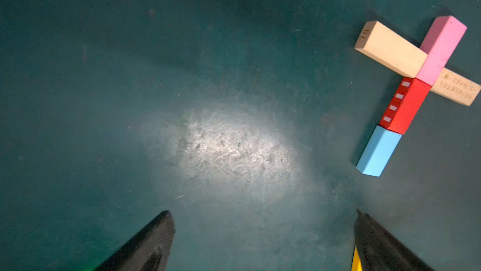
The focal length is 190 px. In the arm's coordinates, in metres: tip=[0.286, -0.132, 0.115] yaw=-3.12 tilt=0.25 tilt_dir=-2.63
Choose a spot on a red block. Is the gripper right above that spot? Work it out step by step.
Red block: pixel (412, 91)
Where the gripper would land: (241, 137)
Error right in the picture ≈ 0.180 m
Error up in the picture ≈ 0.040 m
Picture right, in the arm's axes = (cos(yaw), sin(yaw)) = (cos(-3.12), sin(-3.12)) = (-1.000, -0.022)
Picture up, in the arm's axes = (-sin(yaw), cos(yaw)) = (0.022, -1.000)
Move = error right × picture right + error up × picture up = 0.180 × (-1.000, -0.022) + 0.040 × (0.022, -1.000) = (-0.179, -0.044) m
Goal = tip + move = (0.286, -0.132) + (-0.179, -0.044) = (0.107, -0.176) m
Distance to move = √((-0.179)² + (-0.044)²) = 0.184 m
Lined up (within 0.02 m)? 0.184 ≥ 0.02, so no
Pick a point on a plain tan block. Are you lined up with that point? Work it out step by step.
Plain tan block: pixel (453, 86)
Where the gripper would land: (241, 137)
Error right in the picture ≈ 0.234 m
Error up in the picture ≈ 0.043 m
Picture right, in the arm's axes = (cos(yaw), sin(yaw)) = (cos(-3.12), sin(-3.12)) = (-1.000, -0.022)
Picture up, in the arm's axes = (-sin(yaw), cos(yaw)) = (0.022, -1.000)
Move = error right × picture right + error up × picture up = 0.234 × (-1.000, -0.022) + 0.043 × (0.022, -1.000) = (-0.233, -0.048) m
Goal = tip + move = (0.286, -0.132) + (-0.233, -0.048) = (0.053, -0.180) m
Distance to move = √((-0.233)² + (-0.048)²) = 0.238 m
Lined up (within 0.02 m)? 0.238 ≥ 0.02, so no
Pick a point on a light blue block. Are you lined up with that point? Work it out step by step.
Light blue block: pixel (385, 139)
Where the gripper would land: (241, 137)
Error right in the picture ≈ 0.161 m
Error up in the picture ≈ -0.011 m
Picture right, in the arm's axes = (cos(yaw), sin(yaw)) = (cos(-3.12), sin(-3.12)) = (-1.000, -0.022)
Picture up, in the arm's axes = (-sin(yaw), cos(yaw)) = (0.022, -1.000)
Move = error right × picture right + error up × picture up = 0.161 × (-1.000, -0.022) + (-0.011) × (0.022, -1.000) = (-0.161, 0.007) m
Goal = tip + move = (0.286, -0.132) + (-0.161, 0.007) = (0.125, -0.125) m
Distance to move = √((-0.161)² + 0.007²) = 0.161 m
Lined up (within 0.02 m)? 0.161 ≥ 0.02, so no
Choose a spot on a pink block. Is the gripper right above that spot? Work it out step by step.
Pink block: pixel (447, 30)
Where the gripper would land: (241, 137)
Error right in the picture ≈ 0.201 m
Error up in the picture ≈ 0.096 m
Picture right, in the arm's axes = (cos(yaw), sin(yaw)) = (cos(-3.12), sin(-3.12)) = (-1.000, -0.022)
Picture up, in the arm's axes = (-sin(yaw), cos(yaw)) = (0.022, -1.000)
Move = error right × picture right + error up × picture up = 0.201 × (-1.000, -0.022) + 0.096 × (0.022, -1.000) = (-0.199, -0.100) m
Goal = tip + move = (0.286, -0.132) + (-0.199, -0.100) = (0.087, -0.232) m
Distance to move = √((-0.199)² + (-0.100)²) = 0.223 m
Lined up (within 0.02 m)? 0.223 ≥ 0.02, so no
